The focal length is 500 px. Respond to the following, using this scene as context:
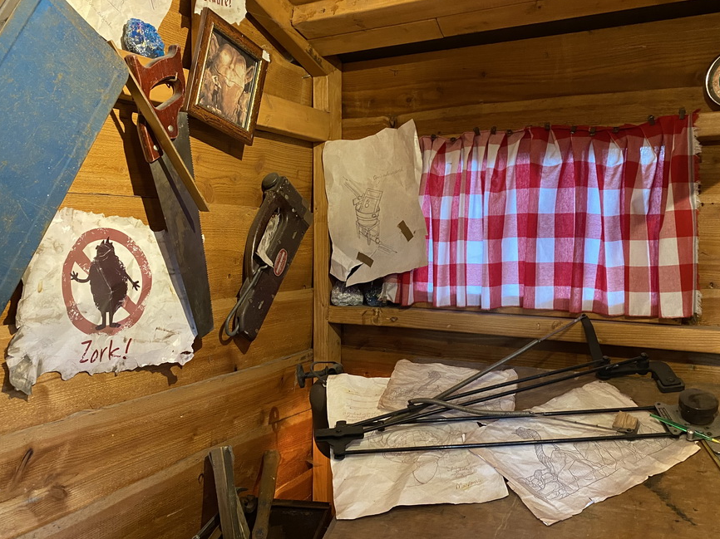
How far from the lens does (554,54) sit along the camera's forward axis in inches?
68.1

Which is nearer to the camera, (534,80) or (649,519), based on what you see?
(649,519)

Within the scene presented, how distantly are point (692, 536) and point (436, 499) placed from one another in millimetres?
447

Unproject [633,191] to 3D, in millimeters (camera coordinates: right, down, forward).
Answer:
(844, -239, 1561)

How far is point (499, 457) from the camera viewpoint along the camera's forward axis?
3.61 ft

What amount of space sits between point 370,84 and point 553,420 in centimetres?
141

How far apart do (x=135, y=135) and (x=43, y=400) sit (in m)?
0.65

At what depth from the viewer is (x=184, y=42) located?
136cm

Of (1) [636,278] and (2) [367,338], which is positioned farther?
(2) [367,338]

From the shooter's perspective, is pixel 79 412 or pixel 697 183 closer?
pixel 79 412

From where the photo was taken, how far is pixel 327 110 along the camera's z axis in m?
1.94

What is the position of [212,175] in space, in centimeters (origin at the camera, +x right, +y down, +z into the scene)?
(-43, -27, 147)

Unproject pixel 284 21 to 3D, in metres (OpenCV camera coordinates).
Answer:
(-0.24, -0.80, 1.64)

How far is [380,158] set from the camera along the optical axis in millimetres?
1854

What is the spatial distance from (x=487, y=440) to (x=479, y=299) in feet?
2.22

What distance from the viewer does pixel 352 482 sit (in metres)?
1.06

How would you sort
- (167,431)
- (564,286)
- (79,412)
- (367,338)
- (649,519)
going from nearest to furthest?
(649,519), (79,412), (167,431), (564,286), (367,338)

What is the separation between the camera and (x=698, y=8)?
5.12 feet

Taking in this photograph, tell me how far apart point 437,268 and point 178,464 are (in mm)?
1058

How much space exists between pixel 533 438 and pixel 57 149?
3.90 ft

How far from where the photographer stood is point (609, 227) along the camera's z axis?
159 cm

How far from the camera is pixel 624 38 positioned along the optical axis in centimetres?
164

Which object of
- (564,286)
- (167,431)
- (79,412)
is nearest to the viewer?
(79,412)
